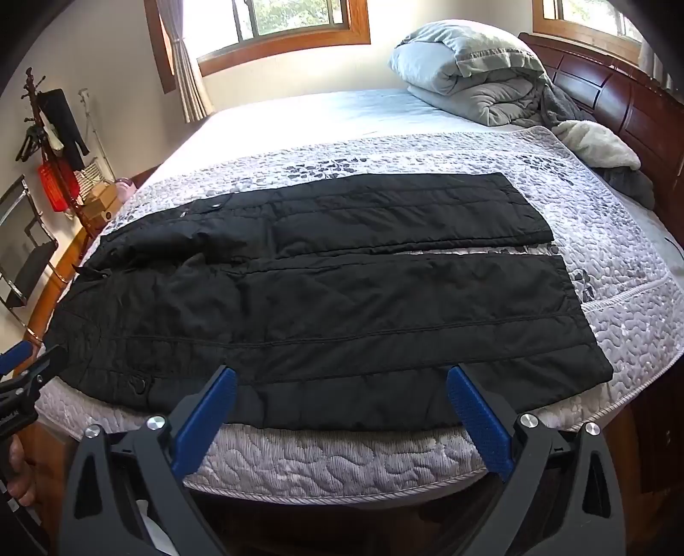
From where the picture was taken, the point at column 489, row 252 is about 31cm away.
From where the picture was taken, the point at column 230, row 270 is about 31cm away.
A string stretched from the point at column 288, row 458 to the point at column 192, row 243 would measure 31cm.
From the look of it, the point at column 134, row 354 is 24cm from the camera.
Of the point at column 520, row 199 and the point at column 288, row 458, the lower depth value goes to the point at column 288, row 458.
Comparing how far the point at column 282, row 417 and the point at column 192, row 243 are from the camera, the farther is the point at column 192, row 243.
The Euclidean distance from the point at column 230, row 270 to the point at column 520, row 199 measures 50cm.
